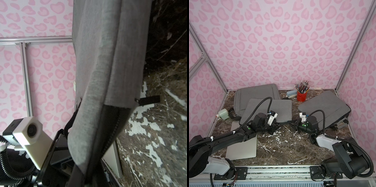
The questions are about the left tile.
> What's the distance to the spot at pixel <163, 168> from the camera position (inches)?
7.5in
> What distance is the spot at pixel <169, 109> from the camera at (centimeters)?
16.5cm
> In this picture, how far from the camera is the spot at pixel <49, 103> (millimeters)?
730mm
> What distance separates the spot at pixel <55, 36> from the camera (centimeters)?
72.6cm
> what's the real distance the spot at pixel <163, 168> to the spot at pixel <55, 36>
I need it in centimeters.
82.8cm
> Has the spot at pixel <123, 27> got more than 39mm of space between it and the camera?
yes
